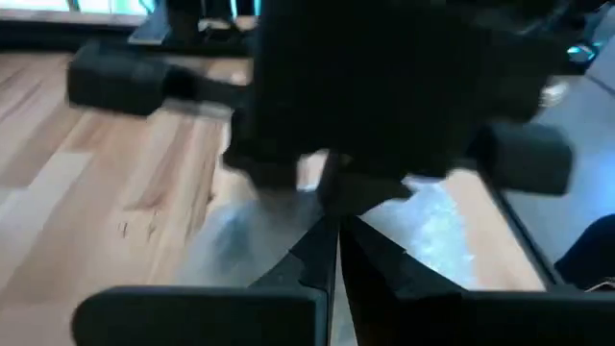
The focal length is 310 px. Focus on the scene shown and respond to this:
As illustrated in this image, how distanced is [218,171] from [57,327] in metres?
0.172

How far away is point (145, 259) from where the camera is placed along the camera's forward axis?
0.244 metres

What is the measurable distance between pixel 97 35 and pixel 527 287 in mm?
683

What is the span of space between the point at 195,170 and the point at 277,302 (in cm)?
30.8

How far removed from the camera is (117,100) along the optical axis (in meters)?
0.113

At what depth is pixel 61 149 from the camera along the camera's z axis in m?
0.334

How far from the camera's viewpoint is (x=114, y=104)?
0.113 m

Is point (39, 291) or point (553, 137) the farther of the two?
point (39, 291)

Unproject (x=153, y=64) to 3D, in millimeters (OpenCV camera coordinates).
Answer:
(-61, -44, 120)

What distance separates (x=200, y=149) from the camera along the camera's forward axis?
34.4 centimetres

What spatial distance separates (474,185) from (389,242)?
0.953 ft

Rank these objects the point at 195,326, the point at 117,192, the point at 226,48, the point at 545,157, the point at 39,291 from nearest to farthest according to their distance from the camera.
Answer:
the point at 195,326 < the point at 545,157 < the point at 39,291 < the point at 117,192 < the point at 226,48

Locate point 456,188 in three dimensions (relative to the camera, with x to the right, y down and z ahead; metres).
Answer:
(0.154, 0.013, 0.325)

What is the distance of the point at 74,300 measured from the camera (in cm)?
21.9

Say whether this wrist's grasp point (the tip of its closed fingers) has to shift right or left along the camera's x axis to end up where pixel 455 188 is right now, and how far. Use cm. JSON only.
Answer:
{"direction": "right", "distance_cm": 14.2}

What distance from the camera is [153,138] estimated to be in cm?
35.5

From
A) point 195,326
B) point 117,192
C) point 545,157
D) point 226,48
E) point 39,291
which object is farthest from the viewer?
point 226,48

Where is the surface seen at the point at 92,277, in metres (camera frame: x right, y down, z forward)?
(-0.164, 0.076, 0.232)

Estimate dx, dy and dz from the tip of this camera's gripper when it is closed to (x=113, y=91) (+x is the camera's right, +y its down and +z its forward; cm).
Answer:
(-8.1, -5.0, 0.2)

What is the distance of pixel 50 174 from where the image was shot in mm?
307

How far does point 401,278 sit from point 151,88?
109 millimetres

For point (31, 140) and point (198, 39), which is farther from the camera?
point (198, 39)

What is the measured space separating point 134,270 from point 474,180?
13.19 inches

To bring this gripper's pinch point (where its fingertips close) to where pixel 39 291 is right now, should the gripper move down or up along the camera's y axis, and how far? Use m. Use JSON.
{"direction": "down", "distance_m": 0.064}

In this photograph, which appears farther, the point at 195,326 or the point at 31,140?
the point at 31,140

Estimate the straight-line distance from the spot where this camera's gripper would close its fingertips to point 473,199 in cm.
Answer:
25.5

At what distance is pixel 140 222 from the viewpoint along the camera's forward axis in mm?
269
